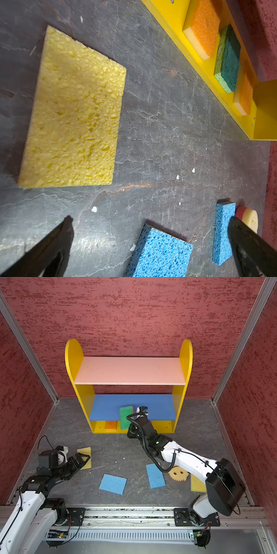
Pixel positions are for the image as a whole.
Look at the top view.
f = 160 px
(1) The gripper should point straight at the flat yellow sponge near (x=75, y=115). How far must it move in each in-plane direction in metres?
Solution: left: 0.065 m and up: 0.042 m
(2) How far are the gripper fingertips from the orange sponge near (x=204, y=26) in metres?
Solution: approximately 0.286 m
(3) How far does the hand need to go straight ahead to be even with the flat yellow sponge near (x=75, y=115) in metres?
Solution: approximately 0.070 m
